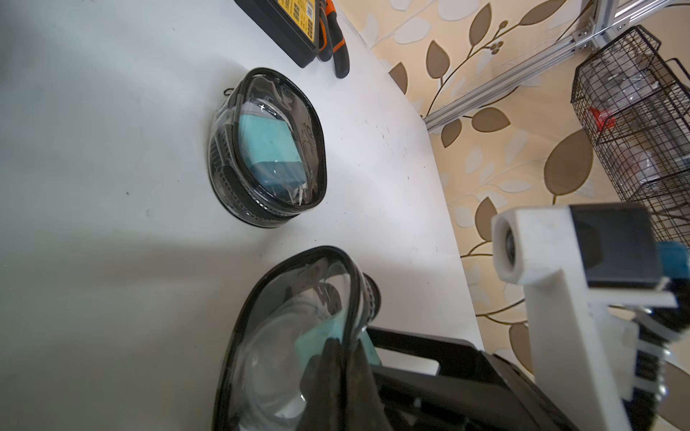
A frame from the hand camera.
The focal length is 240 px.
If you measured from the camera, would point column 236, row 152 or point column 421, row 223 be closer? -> Point column 236, row 152.
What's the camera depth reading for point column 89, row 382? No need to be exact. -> About 9 cm.
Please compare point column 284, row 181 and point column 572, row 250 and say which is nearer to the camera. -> Point column 572, row 250.
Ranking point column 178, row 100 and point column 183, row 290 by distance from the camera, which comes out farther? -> Point column 178, row 100.
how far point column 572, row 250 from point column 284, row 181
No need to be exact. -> About 15 cm.
